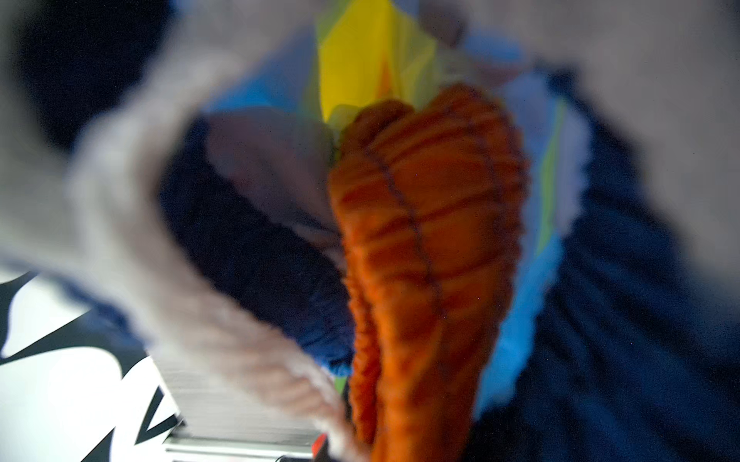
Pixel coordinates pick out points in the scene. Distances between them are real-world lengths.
The straight-line distance between the spot at pixel (173, 414) and the spot at pixel (188, 436) is 63 millimeters.
The z-distance from the camera to the spot at pixel (163, 397) is 461 millimeters.
The actual distance between the spot at pixel (159, 440) and the spot at pixel (290, 426) is close to 265 millimeters.
From the viewpoint of this photo, the spot at pixel (187, 446) is 442 millimeters away.
Seen from the camera, the spot at pixel (173, 414) lies at a depth of 475 millimeters.
The estimated depth of the spot at pixel (290, 426) from the camera is 386 millimeters.
The spot at pixel (159, 440) appears at a camera distance of 449 millimeters.
The spot at pixel (188, 436) is at a depth of 442 millimeters.
